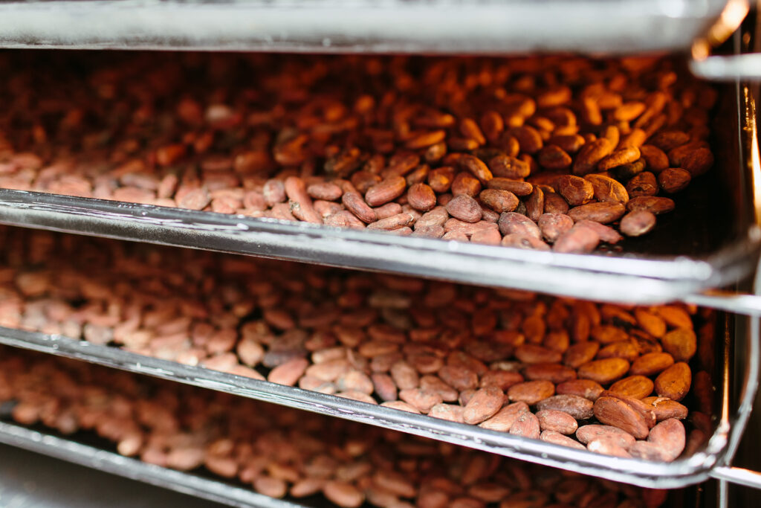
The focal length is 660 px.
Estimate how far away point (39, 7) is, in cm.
23.4
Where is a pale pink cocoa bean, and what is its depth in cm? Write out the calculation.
Position in the image: (604, 434)
Endpoints: (576, 431), (635, 439)
Size in the image = sqrt((635 - 576)^2 + (439 - 431)^2) = 60 px
Real size: about 2.2 cm
Distance = focal length * real size / size in the image = 660 * 2.2 / 60 = 24.2 cm
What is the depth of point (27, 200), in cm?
27.6
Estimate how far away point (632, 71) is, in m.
0.33
